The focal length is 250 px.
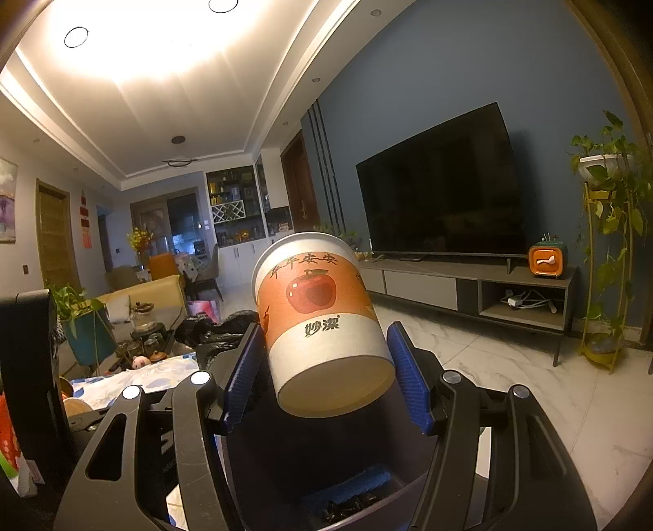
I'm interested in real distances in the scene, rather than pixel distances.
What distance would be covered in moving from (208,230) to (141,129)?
2461 mm

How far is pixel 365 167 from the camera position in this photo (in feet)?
6.62

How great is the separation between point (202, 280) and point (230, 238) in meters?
1.63

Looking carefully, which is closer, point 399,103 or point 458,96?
point 458,96

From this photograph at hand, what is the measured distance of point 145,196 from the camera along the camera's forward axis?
385.2cm

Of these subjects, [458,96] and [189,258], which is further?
[189,258]

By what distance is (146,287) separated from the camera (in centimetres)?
179.5

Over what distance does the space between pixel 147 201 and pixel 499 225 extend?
5.38 meters

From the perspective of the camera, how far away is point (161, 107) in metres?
2.06

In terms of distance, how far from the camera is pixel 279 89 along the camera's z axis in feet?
8.19

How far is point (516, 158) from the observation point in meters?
0.99

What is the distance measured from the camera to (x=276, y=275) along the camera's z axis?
0.407 ft

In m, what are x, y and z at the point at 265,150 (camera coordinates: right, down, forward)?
(-1.127, -2.160, 4.177)

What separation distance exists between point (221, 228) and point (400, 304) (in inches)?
151.98

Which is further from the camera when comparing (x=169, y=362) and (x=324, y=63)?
(x=324, y=63)

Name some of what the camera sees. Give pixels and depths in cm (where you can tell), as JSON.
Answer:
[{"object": "TV", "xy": [441, 188], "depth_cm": 140.6}, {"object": "plant stand", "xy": [590, 256]}]

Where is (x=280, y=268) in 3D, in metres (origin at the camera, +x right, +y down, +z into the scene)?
(-0.024, 0.000, 0.126)

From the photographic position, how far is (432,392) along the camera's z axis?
0.236 ft
